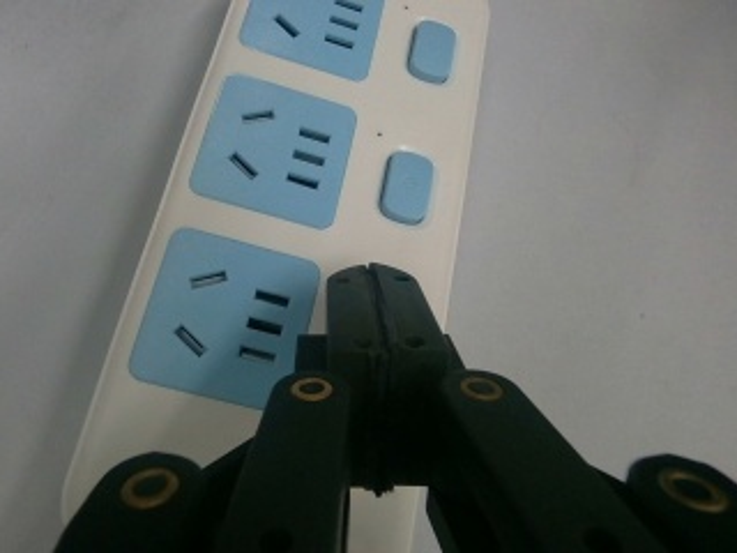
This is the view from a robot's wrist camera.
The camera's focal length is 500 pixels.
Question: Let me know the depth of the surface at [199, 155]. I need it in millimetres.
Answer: 114 millimetres

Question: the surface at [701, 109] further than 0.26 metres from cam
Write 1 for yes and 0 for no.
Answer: 0

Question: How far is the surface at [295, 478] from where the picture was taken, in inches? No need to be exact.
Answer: 2 inches

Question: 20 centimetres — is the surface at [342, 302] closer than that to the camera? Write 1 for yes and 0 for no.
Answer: 1

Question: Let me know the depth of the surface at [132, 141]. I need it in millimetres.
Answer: 141 millimetres

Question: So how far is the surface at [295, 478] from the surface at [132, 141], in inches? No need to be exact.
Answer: 5 inches

